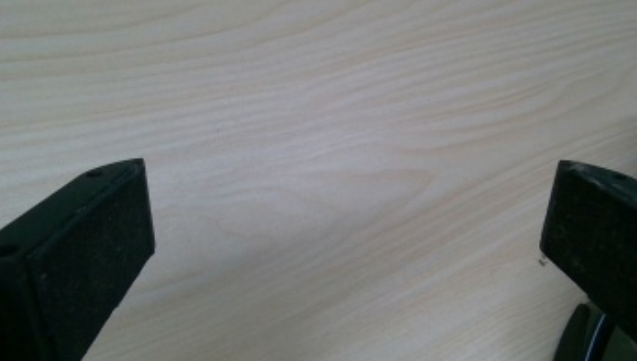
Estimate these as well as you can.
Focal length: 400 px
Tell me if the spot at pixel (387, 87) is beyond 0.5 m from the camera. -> No.
